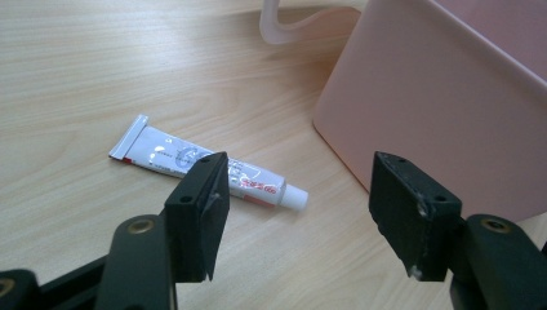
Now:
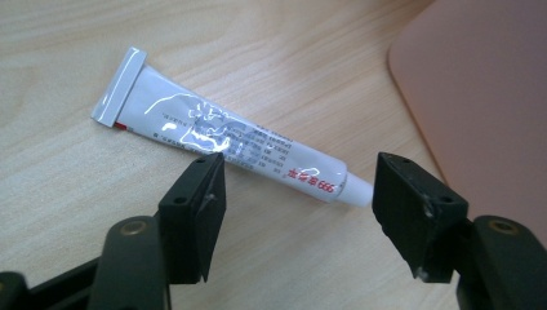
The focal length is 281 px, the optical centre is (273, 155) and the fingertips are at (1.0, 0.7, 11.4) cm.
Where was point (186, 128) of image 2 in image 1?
[172, 158]
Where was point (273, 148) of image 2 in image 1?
[231, 168]
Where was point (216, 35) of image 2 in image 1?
[194, 112]
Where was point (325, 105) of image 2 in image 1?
[271, 150]
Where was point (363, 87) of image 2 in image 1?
[298, 139]
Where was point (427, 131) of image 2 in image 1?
[349, 162]
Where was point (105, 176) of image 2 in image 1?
[111, 194]
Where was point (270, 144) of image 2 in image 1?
[229, 165]
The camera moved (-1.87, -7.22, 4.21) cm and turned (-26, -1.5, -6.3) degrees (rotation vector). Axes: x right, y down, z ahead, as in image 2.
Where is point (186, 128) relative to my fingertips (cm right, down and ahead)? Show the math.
In image 1: (172, 158)
Lens distortion: small
Corrected for the turn = (172, 158) rotated by (26, 1.5, 6.3) degrees = (177, 10)
Parallax in y = 10 - 128 = -118 px
Pixels from centre = 10 - 155 = -145 px
Depth = (focal length × move down - pixels from centre × move ahead) / parallax = (281 × (-7.22) - (-145) × 4.21) / (-118) = (-2028.82 - (-610.45)) / (-118) = -1418.37 / (-118) = 12.0 cm
Right of the camera = (x - centre x) × depth / focal length = (186 - 273) × 12.0 / 281 = -3.7 cm
Down from the camera = (y - centre y) × depth / focal length = (128 - 155) × 12.0 / 281 = -1.2 cm
From the fingertips = (right, down, depth) - fingertips = (-3.7, -1.2, 12.0) - (1.0, 0.7, 11.4) = (-4.7, -1.9, 0.6) cm
Would the fingertips close on that exact spot? maybe
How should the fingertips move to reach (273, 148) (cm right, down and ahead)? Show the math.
In image 1: (231, 168)
Lens distortion: small
Corrected for the turn = (231, 168) rotated by (26, 1.5, 6.3) degrees = (241, 29)
Parallax in y = 29 - 148 = -119 px
Pixels from centre = 29 - 155 = -126 px
Depth = (focal length × move down - pixels from centre × move ahead) / parallax = (281 × (-7.22) - (-126) × 4.21) / (-119) = (-2028.82 - (-530.46)) / (-119) = -1498.36 / (-119) = 12.6 cm
Right of the camera = (x - centre x) × depth / focal length = (273 - 273) × 12.6 / 281 = 0.0 cm
Down from the camera = (y - centre y) × depth / focal length = (148 - 155) × 12.6 / 281 = -0.3 cm
From the fingertips = (right, down, depth) - fingertips = (0.0, -0.3, 12.6) - (1.0, 0.7, 11.4) = (-1.0, -1.0, 1.2) cm
Would the fingertips close on that exact spot? no
